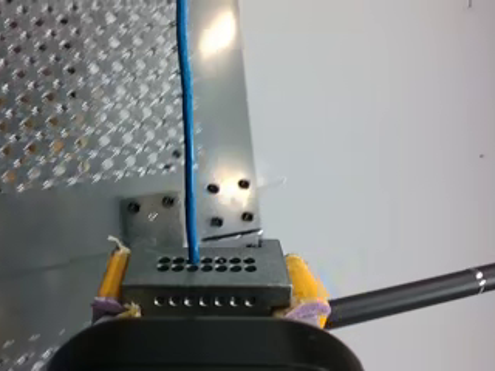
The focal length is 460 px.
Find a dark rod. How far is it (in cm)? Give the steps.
Position in the image: (430, 288)
Opposite edges: (423, 280), (429, 305)
Apparent size = √((429 - 423)² + (305 - 280)²) = 26 px
True size ≈ 2.7 cm
Depth = focal length × true size / apparent size = 460 × 2.7 / 26 = 47.8 cm
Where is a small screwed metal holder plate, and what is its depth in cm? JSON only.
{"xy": [146, 214], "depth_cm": 40.3}
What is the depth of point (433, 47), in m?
0.479
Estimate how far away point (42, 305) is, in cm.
39.0
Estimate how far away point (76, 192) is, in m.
0.393
